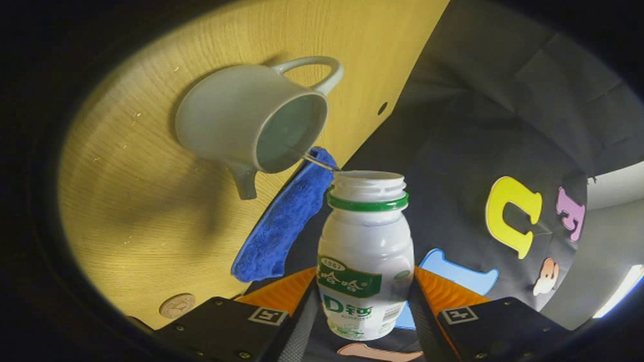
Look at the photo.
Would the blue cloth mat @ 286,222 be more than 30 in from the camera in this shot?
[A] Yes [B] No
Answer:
B
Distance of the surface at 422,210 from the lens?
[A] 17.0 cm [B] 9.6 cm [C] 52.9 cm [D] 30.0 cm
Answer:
C
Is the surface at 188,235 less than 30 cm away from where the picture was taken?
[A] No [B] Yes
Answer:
B
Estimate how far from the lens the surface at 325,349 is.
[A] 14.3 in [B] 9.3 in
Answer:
A
